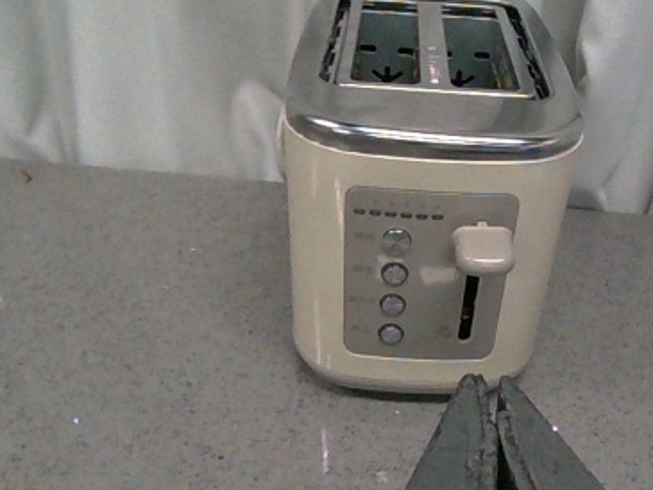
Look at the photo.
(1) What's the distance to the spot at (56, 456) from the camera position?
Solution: roughly 401 mm
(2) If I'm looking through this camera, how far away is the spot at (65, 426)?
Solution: roughly 419 mm
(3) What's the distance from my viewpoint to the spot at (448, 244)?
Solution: roughly 348 mm
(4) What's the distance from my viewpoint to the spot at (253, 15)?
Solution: roughly 582 mm
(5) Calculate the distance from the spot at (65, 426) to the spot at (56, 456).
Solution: roughly 22 mm
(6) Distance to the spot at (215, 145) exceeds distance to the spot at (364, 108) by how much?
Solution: roughly 307 mm
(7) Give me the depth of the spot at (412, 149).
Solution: roughly 324 mm
